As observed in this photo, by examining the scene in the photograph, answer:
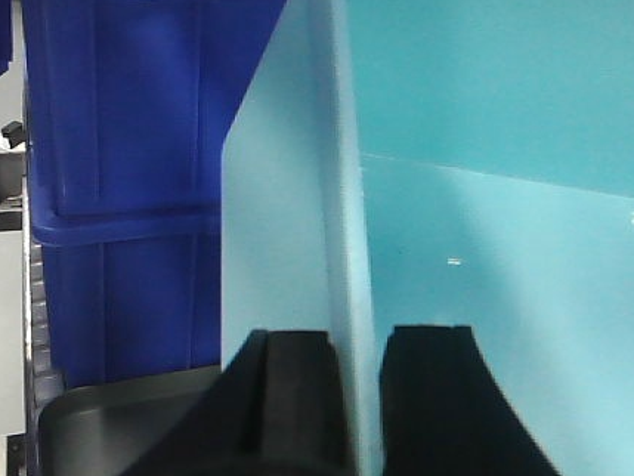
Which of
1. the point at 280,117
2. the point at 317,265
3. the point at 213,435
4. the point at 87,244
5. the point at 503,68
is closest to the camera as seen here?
the point at 213,435

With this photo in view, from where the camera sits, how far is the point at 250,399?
9.8 centimetres

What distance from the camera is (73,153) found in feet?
1.708

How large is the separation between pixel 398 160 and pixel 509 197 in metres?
0.045

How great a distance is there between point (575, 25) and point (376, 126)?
0.253 ft

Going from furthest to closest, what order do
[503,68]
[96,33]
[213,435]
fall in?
1. [96,33]
2. [503,68]
3. [213,435]

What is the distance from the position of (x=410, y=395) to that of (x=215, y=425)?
0.98 inches

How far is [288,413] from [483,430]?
27 mm

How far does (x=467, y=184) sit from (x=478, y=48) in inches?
2.04

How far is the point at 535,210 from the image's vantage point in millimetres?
274

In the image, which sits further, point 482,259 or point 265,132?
point 482,259

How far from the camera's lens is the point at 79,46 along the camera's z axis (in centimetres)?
47.6

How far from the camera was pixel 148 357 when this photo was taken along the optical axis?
2.133 ft

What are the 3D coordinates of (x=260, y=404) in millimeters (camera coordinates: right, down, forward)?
(-7, 22, 102)

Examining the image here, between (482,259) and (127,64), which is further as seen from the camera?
(127,64)

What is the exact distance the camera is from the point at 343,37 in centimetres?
16.5

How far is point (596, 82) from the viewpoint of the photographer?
0.842ft

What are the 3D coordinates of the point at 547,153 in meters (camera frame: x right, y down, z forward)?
(0.087, -0.032, 0.272)

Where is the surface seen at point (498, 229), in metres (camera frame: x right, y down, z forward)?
(0.066, -0.003, 0.264)

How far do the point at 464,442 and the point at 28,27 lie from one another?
0.458 meters

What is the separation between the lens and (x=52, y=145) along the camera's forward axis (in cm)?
51.6

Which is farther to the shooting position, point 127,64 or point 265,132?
point 127,64

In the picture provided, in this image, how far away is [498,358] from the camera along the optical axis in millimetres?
242
